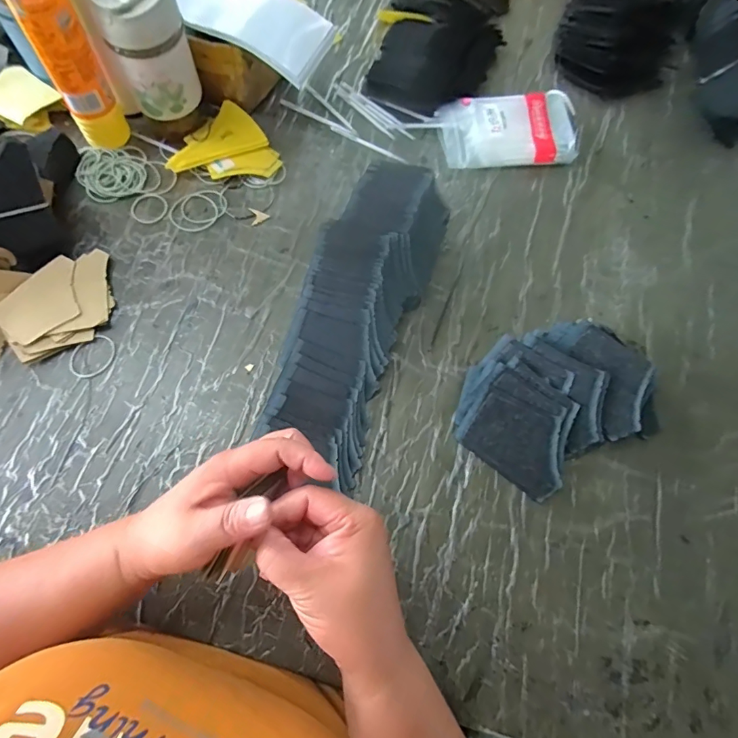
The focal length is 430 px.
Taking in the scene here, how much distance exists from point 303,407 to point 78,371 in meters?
0.23

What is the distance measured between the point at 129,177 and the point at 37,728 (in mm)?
528

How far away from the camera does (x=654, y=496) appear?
1.419 ft

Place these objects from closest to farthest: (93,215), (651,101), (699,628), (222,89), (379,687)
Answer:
(379,687) < (699,628) < (93,215) < (222,89) < (651,101)

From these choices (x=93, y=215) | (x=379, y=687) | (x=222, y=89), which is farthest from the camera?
(x=222, y=89)

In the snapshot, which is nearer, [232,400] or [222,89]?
[232,400]

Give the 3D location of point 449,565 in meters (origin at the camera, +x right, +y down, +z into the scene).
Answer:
(0.072, 0.178, 0.392)

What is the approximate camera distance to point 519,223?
1.770 ft

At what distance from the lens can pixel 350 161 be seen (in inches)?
21.83

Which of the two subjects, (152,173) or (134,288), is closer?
(134,288)

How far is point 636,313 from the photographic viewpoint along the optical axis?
508 mm

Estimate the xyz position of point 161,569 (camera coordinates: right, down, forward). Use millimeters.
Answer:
(-122, 117, 243)

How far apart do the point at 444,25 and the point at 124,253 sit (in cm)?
51.1

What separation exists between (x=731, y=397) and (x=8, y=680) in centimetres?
64.1

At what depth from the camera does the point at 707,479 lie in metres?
0.44

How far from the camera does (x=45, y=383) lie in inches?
16.23

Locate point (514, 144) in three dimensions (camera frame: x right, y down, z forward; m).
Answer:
(0.181, -0.282, 0.555)

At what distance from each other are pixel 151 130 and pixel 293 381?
38.3cm

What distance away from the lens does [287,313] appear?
467mm

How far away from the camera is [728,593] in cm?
40.5

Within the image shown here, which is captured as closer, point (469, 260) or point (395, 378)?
point (395, 378)

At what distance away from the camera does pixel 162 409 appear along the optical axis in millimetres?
417

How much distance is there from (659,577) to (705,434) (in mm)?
156
